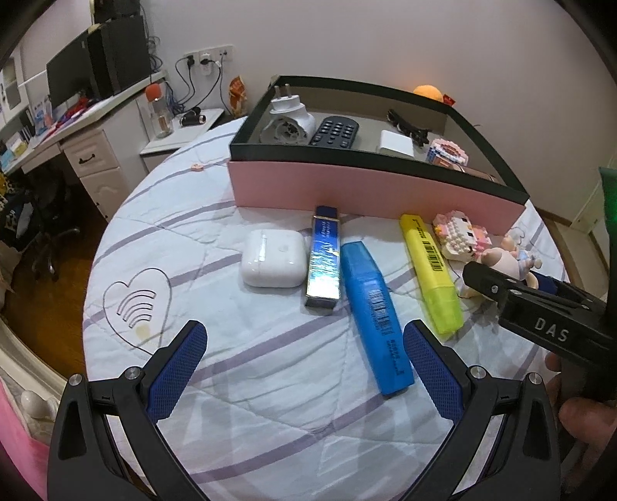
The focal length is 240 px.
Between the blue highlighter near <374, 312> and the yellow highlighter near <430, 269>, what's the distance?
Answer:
Approx. 5.5 cm.
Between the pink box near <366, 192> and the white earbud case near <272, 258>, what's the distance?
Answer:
Approx. 8.9 cm.
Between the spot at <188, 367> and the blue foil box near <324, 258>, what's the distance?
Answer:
Approx. 10.2 cm.
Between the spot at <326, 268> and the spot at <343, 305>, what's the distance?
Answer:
Approx. 2.6 cm.
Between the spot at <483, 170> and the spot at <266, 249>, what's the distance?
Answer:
Approx. 27.5 cm.
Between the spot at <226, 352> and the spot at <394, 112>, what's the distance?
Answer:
Approx. 36.8 cm.
